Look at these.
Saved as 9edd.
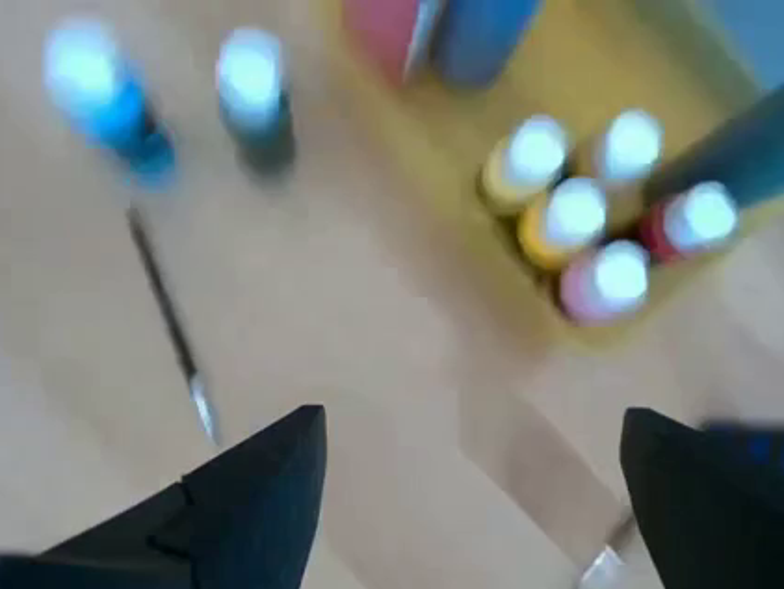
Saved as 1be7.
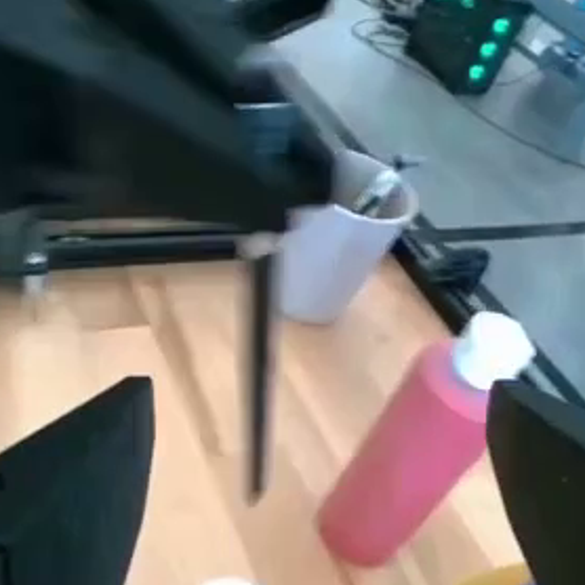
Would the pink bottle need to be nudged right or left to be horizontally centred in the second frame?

left

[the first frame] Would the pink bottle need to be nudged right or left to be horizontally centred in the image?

left

